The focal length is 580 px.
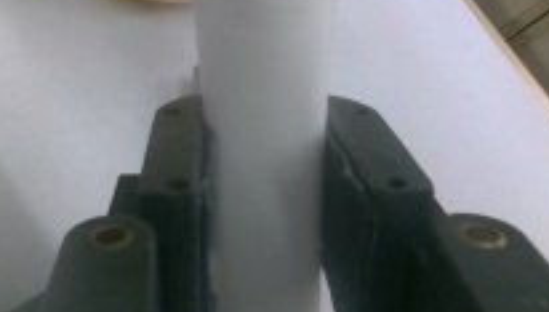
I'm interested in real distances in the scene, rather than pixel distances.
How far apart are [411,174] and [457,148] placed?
0.774 feet

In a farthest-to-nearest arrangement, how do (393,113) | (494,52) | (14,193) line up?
(494,52) → (393,113) → (14,193)

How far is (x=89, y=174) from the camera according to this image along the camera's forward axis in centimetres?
15.1

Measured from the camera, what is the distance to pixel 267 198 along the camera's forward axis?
0.093 meters

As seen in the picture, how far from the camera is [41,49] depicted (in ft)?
0.524

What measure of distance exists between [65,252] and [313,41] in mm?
47

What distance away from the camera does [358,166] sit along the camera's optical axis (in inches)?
3.26

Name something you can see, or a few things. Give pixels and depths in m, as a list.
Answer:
- white tube [262, 70]: 0.088 m

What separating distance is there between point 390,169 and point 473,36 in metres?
0.357

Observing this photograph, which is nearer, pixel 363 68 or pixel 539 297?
pixel 539 297

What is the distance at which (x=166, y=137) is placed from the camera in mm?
89

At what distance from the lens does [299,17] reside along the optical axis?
0.086m

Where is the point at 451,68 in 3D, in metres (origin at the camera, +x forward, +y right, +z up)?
(0.355, 0.105, 0.053)

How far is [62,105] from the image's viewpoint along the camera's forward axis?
15.6cm

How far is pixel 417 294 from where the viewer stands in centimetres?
7.9

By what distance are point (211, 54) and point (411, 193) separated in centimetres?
3.7

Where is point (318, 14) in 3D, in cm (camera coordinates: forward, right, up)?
(8.8, 0.7, 2.1)

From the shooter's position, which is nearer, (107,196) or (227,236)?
(227,236)
